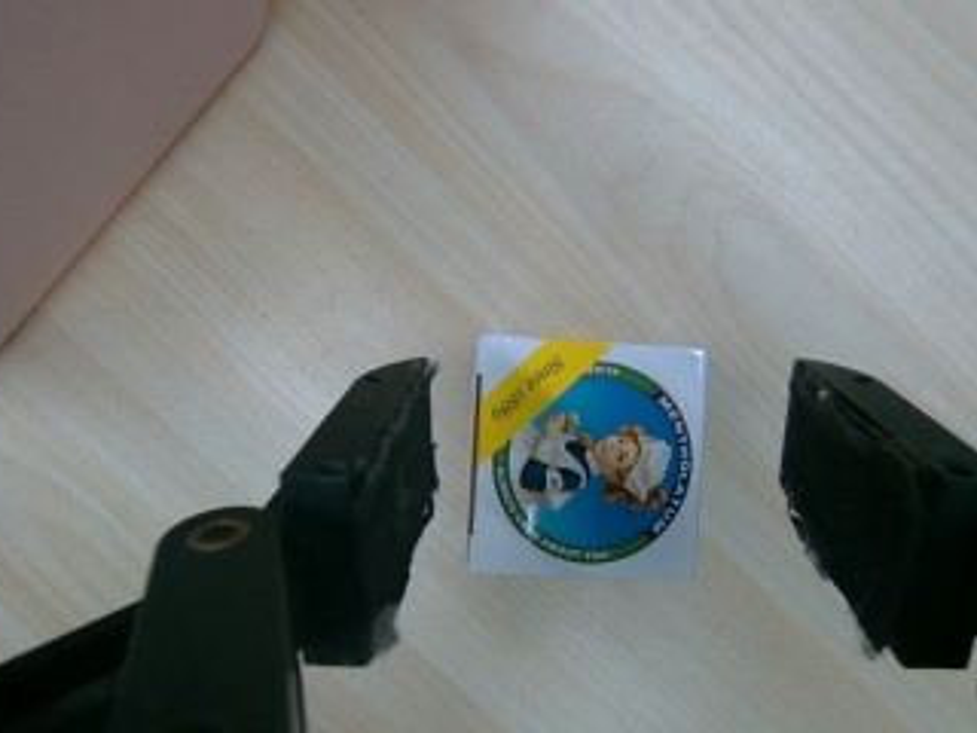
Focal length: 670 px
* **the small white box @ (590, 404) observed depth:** 12.6 centimeters
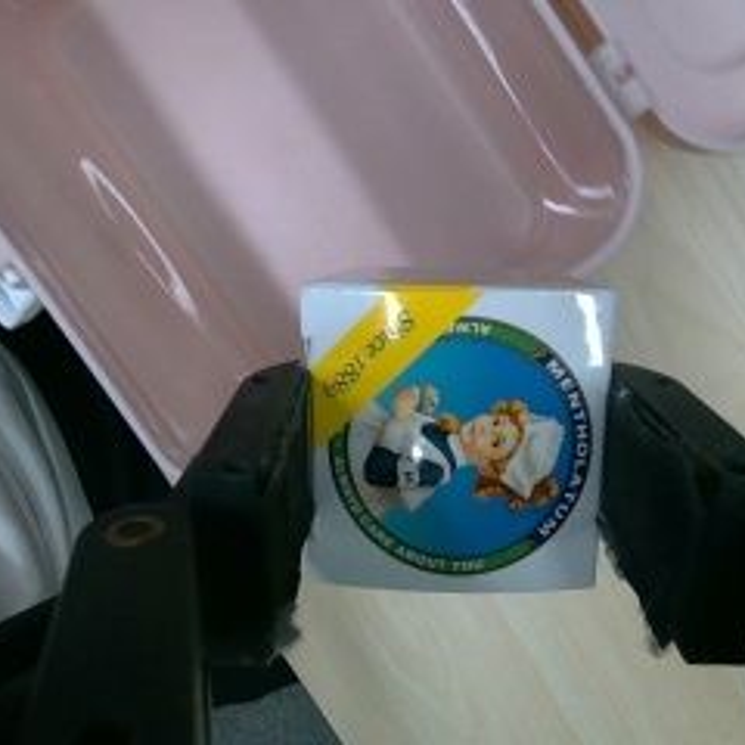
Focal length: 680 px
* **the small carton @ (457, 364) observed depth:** 8.1 centimeters
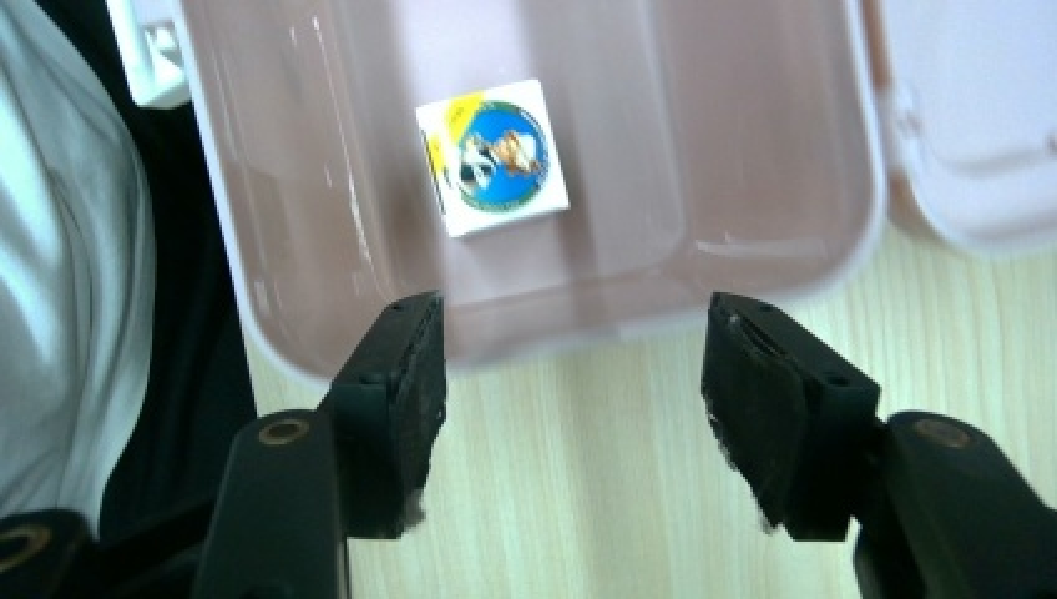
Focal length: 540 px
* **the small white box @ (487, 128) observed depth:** 21.8 centimeters
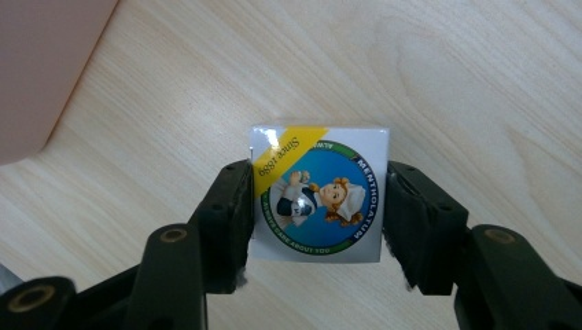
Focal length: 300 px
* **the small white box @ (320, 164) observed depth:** 8.0 centimeters
